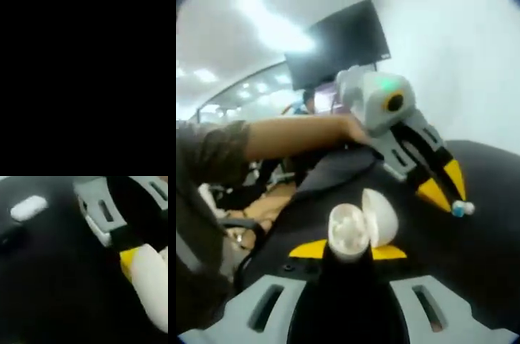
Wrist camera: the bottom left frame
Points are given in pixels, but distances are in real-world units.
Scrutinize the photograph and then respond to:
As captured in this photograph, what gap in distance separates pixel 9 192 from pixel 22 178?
104 mm

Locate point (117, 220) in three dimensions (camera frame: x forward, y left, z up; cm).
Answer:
(15.0, -3.0, 3.3)

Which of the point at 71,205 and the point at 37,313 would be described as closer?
the point at 37,313

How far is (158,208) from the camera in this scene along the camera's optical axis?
0.477ft

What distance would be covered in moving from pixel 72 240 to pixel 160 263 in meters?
0.13

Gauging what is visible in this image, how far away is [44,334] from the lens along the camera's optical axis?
0.13 m

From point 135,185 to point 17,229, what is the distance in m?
0.16

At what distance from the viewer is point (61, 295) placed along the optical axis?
6.03 inches

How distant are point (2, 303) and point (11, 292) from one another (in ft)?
0.05

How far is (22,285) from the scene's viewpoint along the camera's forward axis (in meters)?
0.17

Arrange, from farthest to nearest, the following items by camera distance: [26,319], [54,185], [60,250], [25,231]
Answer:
[54,185] → [25,231] → [60,250] → [26,319]

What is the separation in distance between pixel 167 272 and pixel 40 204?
0.752 ft

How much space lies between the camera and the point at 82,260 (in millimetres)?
180

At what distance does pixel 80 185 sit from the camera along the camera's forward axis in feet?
0.56

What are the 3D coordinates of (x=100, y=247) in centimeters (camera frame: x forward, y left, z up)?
(19.0, -1.7, 1.3)

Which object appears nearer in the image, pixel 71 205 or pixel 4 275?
pixel 4 275

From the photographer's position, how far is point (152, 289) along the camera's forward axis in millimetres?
86

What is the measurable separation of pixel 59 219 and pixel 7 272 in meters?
0.10

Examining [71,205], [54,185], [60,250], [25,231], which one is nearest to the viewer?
[60,250]

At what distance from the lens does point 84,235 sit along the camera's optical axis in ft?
0.69

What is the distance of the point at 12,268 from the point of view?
190 millimetres

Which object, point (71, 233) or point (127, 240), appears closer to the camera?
point (127, 240)

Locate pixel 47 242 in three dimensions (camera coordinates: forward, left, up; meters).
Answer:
(0.212, 0.043, 0.020)
